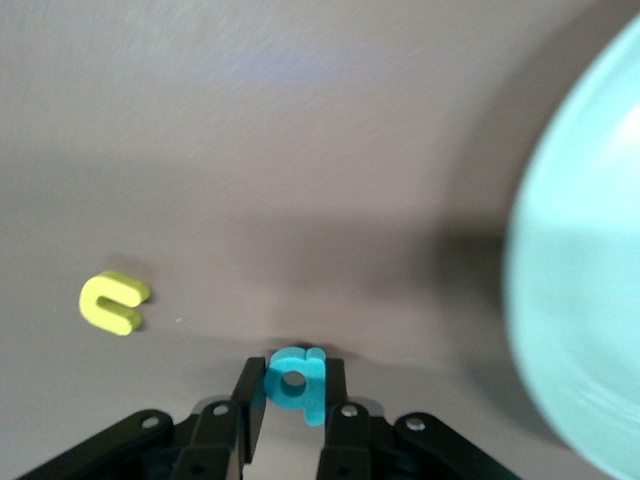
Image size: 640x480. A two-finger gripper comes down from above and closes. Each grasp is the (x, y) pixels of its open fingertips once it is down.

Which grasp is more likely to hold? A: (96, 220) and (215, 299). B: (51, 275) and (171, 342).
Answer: B

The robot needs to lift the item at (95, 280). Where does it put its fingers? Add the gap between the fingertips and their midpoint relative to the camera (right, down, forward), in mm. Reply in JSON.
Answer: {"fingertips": [[65, 277], [165, 322]], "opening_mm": 47, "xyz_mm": [-89, 25, 165]}

